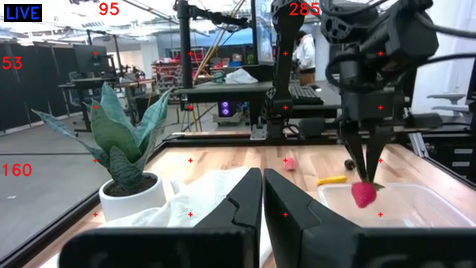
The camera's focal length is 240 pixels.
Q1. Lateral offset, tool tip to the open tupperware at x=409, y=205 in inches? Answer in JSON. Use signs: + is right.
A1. {"right_in": 10.8}

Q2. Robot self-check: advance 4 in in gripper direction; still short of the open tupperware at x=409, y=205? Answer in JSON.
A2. {"answer": true}

